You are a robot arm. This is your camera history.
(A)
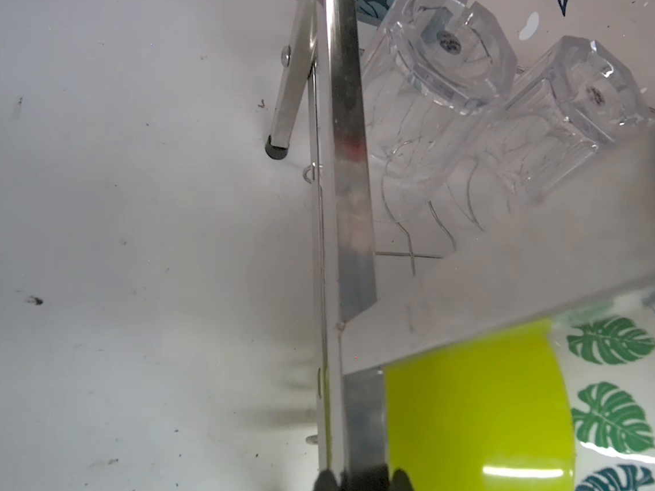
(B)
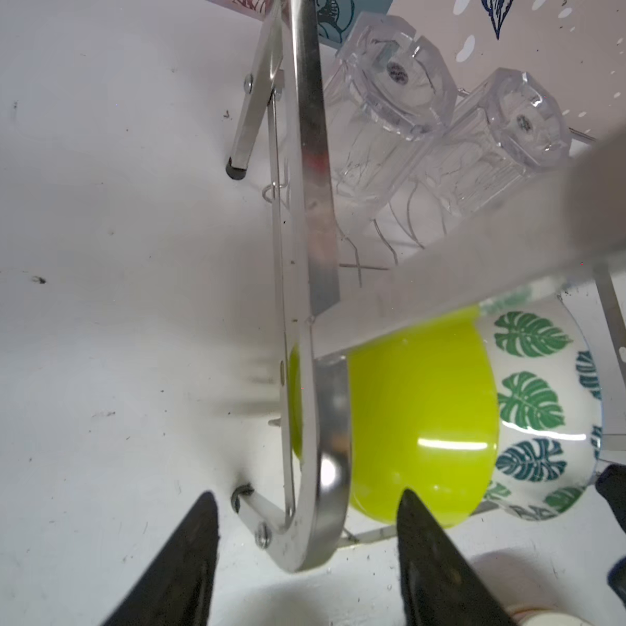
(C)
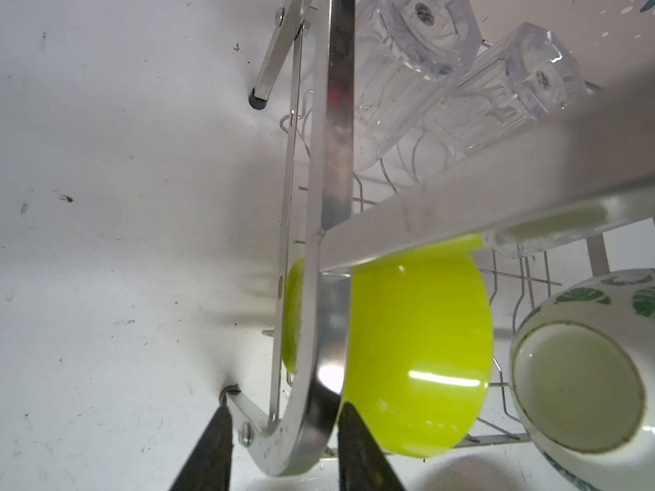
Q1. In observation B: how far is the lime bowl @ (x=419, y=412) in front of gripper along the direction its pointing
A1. 3.7 cm

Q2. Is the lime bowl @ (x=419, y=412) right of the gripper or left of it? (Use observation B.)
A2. right

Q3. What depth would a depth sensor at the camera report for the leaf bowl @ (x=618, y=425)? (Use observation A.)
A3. 12.5 cm

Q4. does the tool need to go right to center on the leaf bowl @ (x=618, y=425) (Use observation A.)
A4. yes

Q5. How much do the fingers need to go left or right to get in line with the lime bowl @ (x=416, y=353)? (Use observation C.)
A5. 5.0 cm right

